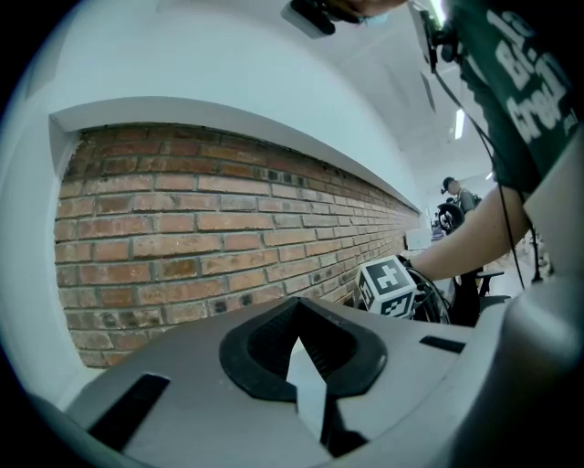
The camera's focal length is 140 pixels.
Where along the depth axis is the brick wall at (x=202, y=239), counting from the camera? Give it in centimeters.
33.3cm.
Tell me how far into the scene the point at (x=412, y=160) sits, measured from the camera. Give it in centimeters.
286.7cm.
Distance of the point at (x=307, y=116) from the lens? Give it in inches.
16.9in.
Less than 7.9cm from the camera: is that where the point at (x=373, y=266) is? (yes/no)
No.
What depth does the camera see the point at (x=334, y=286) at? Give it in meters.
0.607m.
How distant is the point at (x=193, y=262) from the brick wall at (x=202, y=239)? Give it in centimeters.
6.7cm.
